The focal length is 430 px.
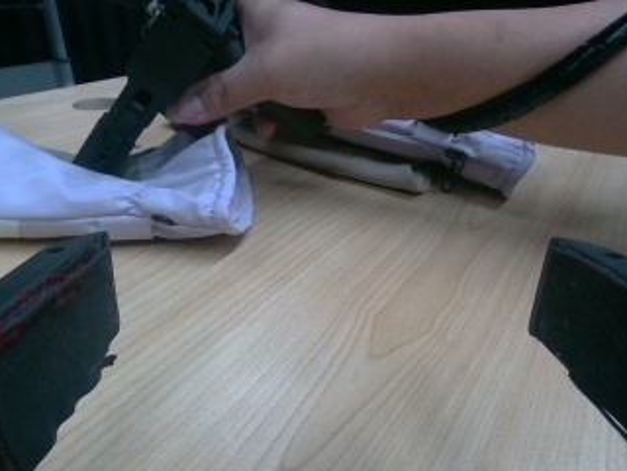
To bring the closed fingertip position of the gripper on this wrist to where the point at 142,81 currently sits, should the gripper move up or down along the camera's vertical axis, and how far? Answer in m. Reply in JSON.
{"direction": "up", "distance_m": 0.083}

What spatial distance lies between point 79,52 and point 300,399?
1111 mm

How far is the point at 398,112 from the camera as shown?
0.804 feet

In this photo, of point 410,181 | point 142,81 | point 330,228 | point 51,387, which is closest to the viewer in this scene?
point 51,387

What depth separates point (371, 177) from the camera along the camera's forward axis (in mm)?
305

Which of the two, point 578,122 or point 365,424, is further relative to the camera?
point 578,122

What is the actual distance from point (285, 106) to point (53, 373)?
8.34 inches

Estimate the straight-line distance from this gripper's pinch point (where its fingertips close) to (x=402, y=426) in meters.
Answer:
0.073

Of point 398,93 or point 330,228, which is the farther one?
point 330,228

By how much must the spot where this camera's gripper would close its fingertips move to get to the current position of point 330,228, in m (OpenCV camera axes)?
(0.008, -0.012, 0.140)

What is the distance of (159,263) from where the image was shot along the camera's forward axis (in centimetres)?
21.3

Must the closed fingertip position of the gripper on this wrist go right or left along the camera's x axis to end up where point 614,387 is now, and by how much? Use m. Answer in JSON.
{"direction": "right", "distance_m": 0.048}

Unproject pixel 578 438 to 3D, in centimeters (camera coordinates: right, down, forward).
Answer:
(9.0, 6.9, 15.0)

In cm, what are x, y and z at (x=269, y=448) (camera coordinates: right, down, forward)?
(-1.4, 6.9, 13.6)

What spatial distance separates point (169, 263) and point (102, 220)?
0.041 meters

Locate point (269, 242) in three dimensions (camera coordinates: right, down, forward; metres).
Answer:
(-0.025, 0.004, 0.237)

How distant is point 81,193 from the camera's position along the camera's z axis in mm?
209

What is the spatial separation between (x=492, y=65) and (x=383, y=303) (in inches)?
5.09

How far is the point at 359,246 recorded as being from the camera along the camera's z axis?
0.791ft

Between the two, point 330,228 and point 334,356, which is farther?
point 330,228

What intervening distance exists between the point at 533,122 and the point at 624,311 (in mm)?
188

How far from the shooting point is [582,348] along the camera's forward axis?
3.15 inches

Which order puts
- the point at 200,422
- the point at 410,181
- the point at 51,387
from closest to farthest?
the point at 51,387, the point at 200,422, the point at 410,181

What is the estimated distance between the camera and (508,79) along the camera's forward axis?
0.715 ft

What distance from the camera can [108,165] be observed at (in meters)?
0.237

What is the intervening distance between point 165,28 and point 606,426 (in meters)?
0.241

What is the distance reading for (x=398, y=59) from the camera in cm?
22.1
